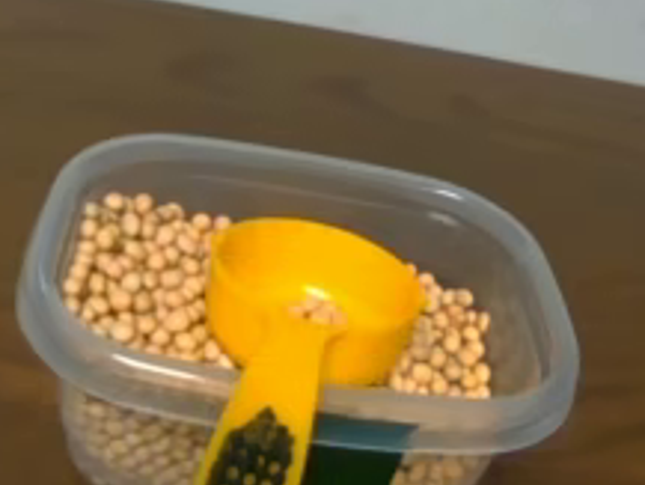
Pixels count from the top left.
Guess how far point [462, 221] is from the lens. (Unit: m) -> 0.336m
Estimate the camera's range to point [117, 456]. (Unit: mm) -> 273mm
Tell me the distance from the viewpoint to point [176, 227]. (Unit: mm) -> 315mm
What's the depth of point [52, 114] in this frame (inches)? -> 18.2in
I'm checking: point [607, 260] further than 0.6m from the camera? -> no
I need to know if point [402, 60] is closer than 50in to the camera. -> yes
